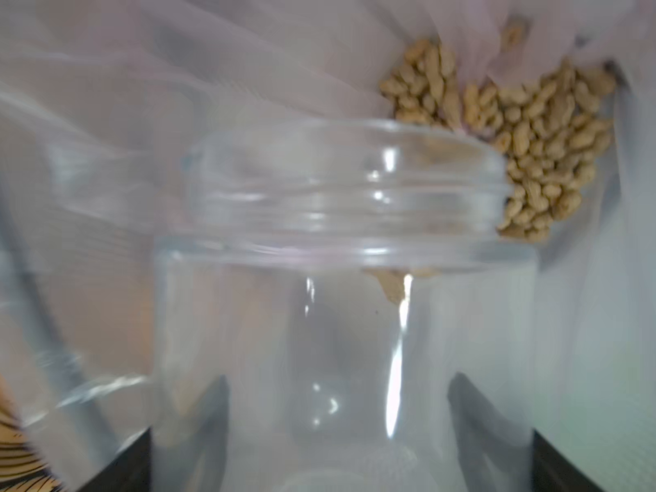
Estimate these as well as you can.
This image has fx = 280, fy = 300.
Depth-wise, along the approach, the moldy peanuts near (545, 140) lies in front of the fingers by 17.4 centimeters.
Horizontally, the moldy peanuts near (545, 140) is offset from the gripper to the right.
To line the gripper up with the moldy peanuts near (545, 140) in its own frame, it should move 16.7 centimeters right and 5.3 centimeters up.
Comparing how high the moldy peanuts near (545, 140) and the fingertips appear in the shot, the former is higher.
